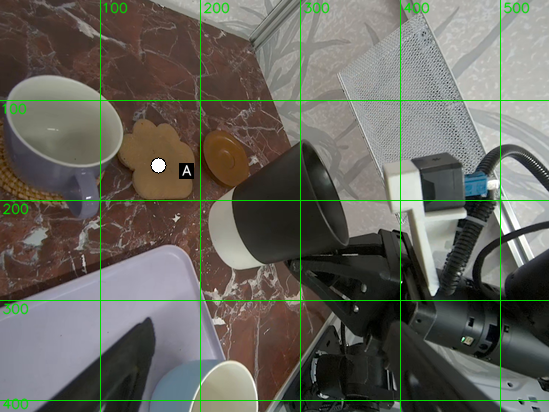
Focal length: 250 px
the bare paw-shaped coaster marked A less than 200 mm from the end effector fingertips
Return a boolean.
False

